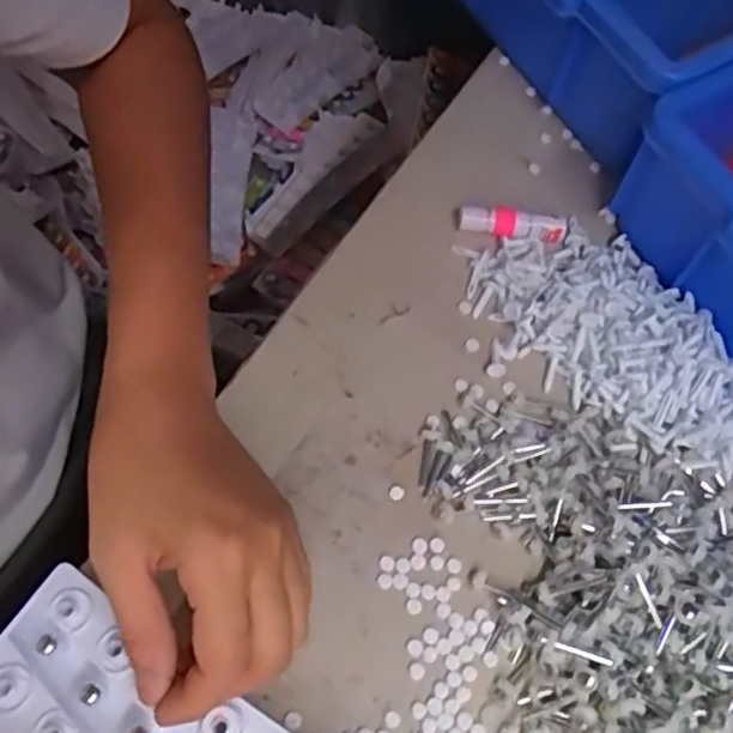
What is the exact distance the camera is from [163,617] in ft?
0.981

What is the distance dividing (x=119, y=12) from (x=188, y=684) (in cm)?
31.1

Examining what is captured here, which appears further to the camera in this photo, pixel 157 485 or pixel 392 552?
pixel 392 552

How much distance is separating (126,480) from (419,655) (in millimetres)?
166

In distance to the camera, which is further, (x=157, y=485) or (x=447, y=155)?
(x=447, y=155)

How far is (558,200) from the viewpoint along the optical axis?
0.471 meters

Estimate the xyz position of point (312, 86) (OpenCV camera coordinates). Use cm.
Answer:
(-7.7, -39.5, 103.7)

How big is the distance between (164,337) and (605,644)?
250 mm

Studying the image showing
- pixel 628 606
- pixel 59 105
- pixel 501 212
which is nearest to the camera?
pixel 628 606

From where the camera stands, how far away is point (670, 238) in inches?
16.47

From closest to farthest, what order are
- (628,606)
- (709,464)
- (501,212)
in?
(628,606) < (709,464) < (501,212)

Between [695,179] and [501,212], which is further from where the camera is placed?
[501,212]

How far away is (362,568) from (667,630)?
0.490 feet

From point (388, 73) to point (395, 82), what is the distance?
0.88 inches

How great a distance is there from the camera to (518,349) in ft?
1.393

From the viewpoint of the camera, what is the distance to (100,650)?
1.042 feet

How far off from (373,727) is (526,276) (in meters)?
0.260

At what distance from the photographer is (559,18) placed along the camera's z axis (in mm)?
436

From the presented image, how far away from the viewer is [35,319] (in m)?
0.396

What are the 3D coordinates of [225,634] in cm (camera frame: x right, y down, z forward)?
(-5.3, 10.1, 27.7)

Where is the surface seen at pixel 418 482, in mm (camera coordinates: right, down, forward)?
(28, 61, 390)

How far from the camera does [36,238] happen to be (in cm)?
43.0

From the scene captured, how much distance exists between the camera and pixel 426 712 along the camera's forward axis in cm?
34.4
